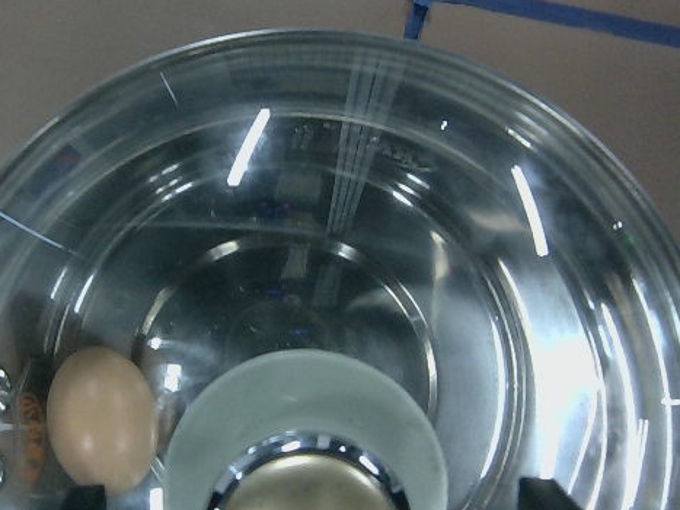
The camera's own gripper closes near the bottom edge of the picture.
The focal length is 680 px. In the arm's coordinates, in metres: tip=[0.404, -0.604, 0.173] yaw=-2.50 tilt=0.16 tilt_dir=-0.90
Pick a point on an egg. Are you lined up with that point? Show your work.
Egg: at (99, 404)
Going straight down, the gripper lands at: (306, 496)
Error right in the picture ≈ -0.072 m
Error up in the picture ≈ 0.005 m
Picture right, in the arm's axes = (cos(yaw), sin(yaw)) = (cos(-2.50), sin(-2.50)) = (-0.801, -0.598)
Picture up, in the arm's axes = (-sin(yaw), cos(yaw)) = (0.598, -0.801)
Move = error right × picture right + error up × picture up = -0.072 × (-0.801, -0.598) + 0.005 × (0.598, -0.801) = (0.061, 0.039) m
Goal = tip + move = (0.404, -0.604) + (0.061, 0.039) = (0.465, -0.565) m
Distance to move = √(0.061² + 0.039²) = 0.072 m
Lined up (within 0.02 m)? 0.072 ≥ 0.02, so no
